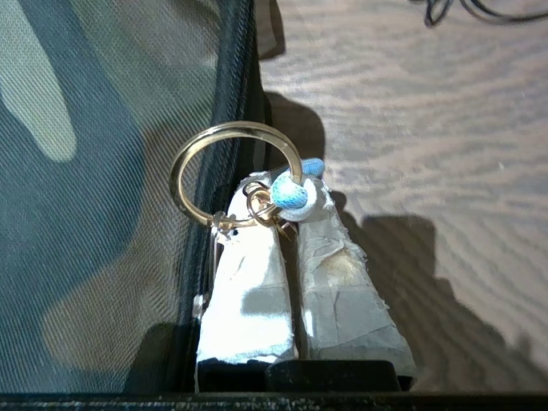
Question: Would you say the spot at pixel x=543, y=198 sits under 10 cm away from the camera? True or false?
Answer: false

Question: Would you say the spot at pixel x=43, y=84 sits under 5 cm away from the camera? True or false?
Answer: false

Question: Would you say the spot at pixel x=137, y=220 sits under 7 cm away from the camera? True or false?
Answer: false

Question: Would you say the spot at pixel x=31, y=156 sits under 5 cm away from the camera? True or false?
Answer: false

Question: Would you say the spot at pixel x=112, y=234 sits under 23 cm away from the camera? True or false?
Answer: true

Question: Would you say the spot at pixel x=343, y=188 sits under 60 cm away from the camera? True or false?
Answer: true

